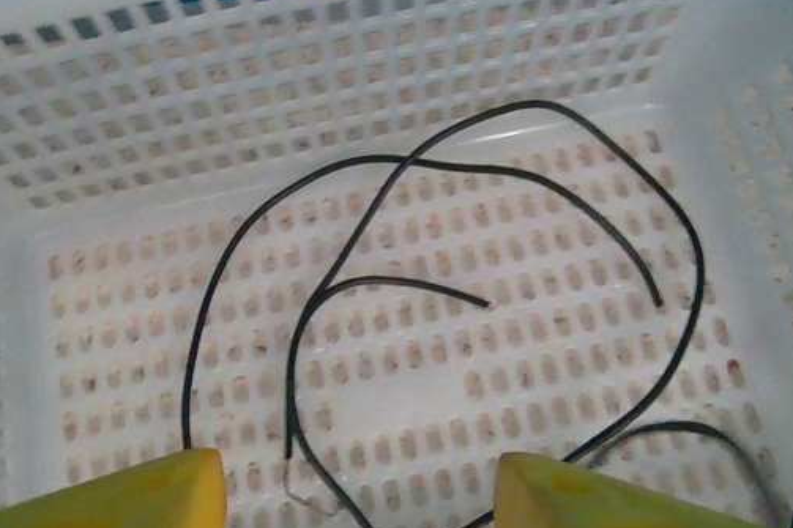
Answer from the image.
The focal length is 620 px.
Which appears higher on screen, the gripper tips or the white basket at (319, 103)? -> the white basket at (319, 103)
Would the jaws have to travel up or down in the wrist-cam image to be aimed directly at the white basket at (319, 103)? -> up
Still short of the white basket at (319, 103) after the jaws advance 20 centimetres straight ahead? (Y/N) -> N
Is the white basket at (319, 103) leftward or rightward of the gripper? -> left
